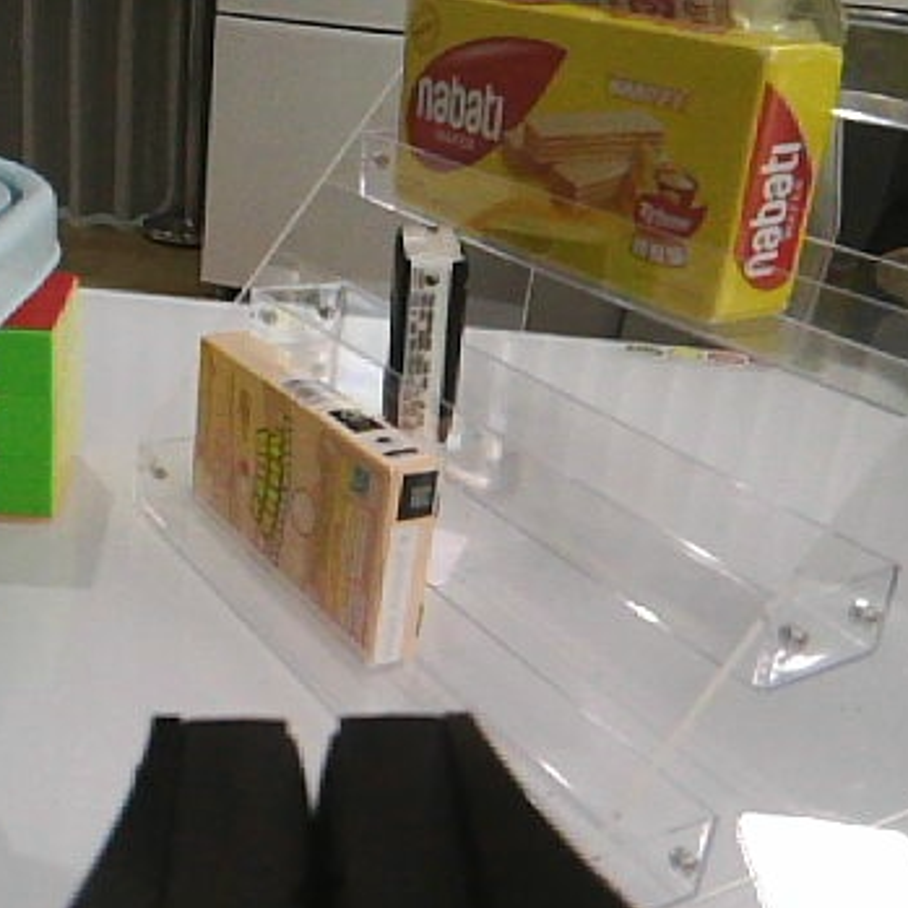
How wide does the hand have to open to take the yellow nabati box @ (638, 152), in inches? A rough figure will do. 4 inches
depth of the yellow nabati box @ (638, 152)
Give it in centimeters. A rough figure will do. 45 centimeters
